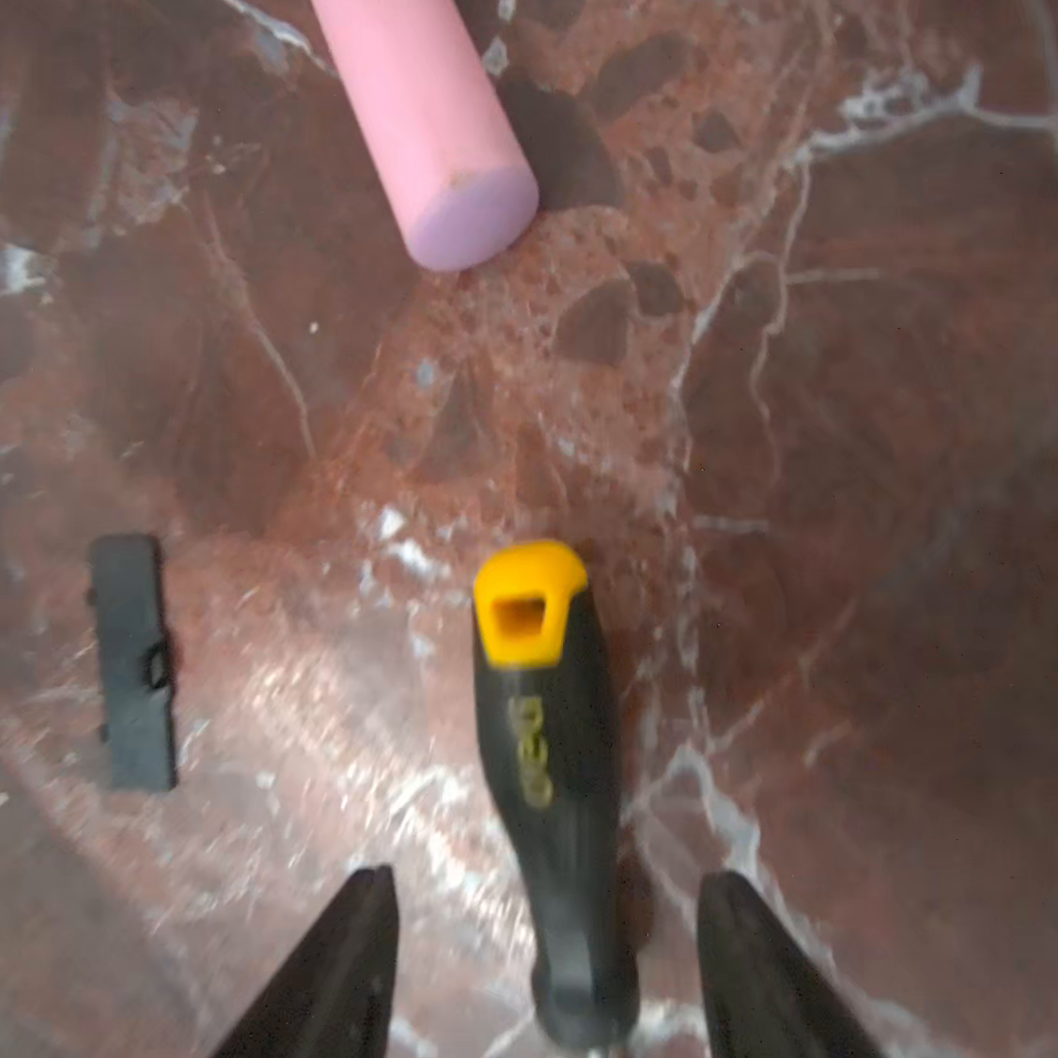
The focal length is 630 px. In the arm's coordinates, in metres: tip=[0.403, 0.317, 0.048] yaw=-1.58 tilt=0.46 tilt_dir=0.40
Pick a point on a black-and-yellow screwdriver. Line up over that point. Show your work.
Black-and-yellow screwdriver: pixel (544, 728)
Spot straight below the gripper: (561, 845)
Error right in the picture ~ -0.003 m
Error up in the picture ~ 0.020 m
Picture right, in the arm's axes = (cos(yaw), sin(yaw)) = (cos(-1.58), sin(-1.58)) = (-0.009, -1.000)
Picture up, in the arm's axes = (-sin(yaw), cos(yaw)) = (1.000, -0.009)
Move = error right * picture right + error up * picture up = -0.003 * (-0.009, -1.000) + 0.020 * (1.000, -0.009) = (0.020, 0.003) m
Target = tip + move = (0.403, 0.317) + (0.020, 0.003) = (0.423, 0.320) m
Distance to move = sqrt(0.020**2 + 0.003**2) = 0.02022 m
Lined up already (within 0.02 m)? 0.02022 >= 0.02, so no
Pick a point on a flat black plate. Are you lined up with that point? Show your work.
Flat black plate: pixel (132, 665)
Spot straight below the gripper: (561, 845)
Error right in the picture ~ -0.107 m
Error up in the picture ~ 0.019 m
Picture right, in the arm's axes = (cos(yaw), sin(yaw)) = (cos(-1.58), sin(-1.58)) = (-0.009, -1.000)
Picture up, in the arm's axes = (-sin(yaw), cos(yaw)) = (1.000, -0.009)
Move = error right * picture right + error up * picture up = -0.107 * (-0.009, -1.000) + 0.019 * (1.000, -0.009) = (0.020, 0.107) m
Target = tip + move = (0.403, 0.317) + (0.020, 0.107) = (0.423, 0.424) m
Distance to move = sqrt(0.020**2 + 0.107**2) = 0.109 m
Lined up (within 0.02 m)? 0.109 >= 0.02, so no
